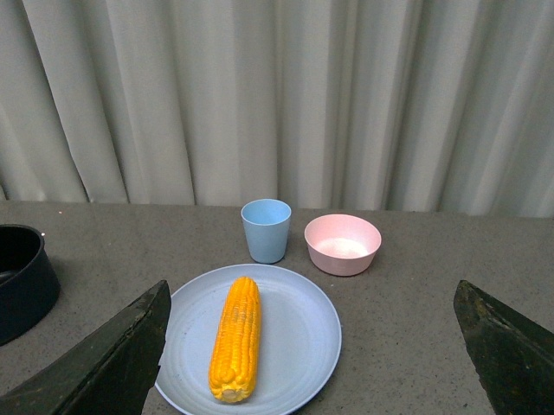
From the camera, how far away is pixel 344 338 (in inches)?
16.86

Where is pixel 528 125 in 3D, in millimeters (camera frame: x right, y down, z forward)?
(454, -156, 618)

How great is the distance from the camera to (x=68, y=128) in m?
0.62

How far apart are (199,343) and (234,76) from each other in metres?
0.42

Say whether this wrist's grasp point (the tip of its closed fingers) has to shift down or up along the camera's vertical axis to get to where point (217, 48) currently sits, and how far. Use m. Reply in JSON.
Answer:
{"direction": "up", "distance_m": 0.290}

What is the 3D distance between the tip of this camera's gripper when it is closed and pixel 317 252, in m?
0.42

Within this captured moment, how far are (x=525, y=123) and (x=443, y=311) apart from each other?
398mm

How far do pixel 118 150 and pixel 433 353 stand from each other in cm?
64.3

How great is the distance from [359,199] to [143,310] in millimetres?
665

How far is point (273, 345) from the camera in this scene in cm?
41.4

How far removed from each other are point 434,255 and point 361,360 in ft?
0.85

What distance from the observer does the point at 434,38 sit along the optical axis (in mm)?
563

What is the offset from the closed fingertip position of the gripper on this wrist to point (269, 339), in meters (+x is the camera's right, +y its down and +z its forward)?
(-0.017, 0.134, 0.321)

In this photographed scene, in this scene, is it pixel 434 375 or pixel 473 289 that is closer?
pixel 473 289

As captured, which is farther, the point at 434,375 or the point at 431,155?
the point at 431,155

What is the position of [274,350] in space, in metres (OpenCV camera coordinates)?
(-0.003, 0.165, 0.408)

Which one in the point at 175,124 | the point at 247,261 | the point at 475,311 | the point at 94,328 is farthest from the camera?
the point at 175,124

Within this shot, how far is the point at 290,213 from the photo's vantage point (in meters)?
0.53

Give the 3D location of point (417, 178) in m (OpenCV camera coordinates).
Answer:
(0.277, -0.066, 0.679)

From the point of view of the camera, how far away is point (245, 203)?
0.71m

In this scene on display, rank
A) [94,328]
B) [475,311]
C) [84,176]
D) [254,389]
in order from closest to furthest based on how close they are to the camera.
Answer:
[475,311], [254,389], [94,328], [84,176]

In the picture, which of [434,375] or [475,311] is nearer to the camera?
[475,311]

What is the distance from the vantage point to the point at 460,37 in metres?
0.54

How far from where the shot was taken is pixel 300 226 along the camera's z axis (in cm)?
65.5

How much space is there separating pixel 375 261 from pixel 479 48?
39.4cm

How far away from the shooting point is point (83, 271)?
544 millimetres

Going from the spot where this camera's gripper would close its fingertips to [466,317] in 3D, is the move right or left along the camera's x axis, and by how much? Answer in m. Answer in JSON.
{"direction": "right", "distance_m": 0.044}
